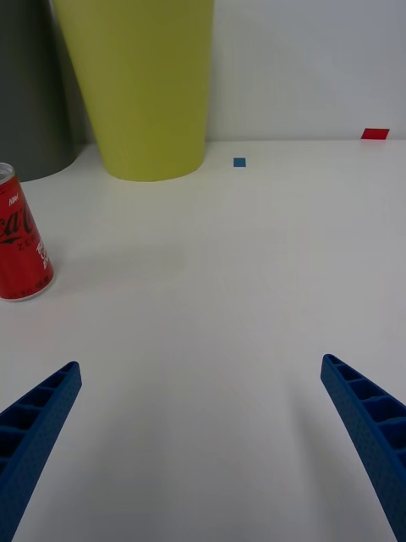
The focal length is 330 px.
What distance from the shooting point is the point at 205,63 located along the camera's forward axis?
0.414 m

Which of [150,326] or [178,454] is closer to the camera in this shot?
[178,454]

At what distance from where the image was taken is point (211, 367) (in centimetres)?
22.8

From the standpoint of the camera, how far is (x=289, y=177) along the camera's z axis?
0.471 m

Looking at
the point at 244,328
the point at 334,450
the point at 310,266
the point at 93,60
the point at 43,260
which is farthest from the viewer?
the point at 93,60

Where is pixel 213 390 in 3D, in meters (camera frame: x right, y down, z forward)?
(0.009, 0.076, 0.214)

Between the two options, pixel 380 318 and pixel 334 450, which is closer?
pixel 334 450

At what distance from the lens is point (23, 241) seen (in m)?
0.256

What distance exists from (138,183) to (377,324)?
351 millimetres

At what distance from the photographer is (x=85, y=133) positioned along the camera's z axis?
1.960ft

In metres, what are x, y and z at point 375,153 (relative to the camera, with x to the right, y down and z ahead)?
(0.289, -0.196, 0.539)

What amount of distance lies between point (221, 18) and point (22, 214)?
44.4 cm

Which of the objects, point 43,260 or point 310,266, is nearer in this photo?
point 43,260

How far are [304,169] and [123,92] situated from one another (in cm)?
27.3

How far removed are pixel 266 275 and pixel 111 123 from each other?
28.6 cm

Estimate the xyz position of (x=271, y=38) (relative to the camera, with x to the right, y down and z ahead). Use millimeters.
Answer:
(109, -359, 503)

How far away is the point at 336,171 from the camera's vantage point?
19.04 inches

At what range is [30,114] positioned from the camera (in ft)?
1.441

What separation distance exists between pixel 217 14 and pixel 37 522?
60.9 cm

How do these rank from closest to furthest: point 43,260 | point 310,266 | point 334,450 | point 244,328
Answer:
point 334,450
point 244,328
point 43,260
point 310,266

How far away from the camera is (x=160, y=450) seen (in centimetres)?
18.6

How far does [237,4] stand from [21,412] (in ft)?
1.912

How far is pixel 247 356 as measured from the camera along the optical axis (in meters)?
0.234
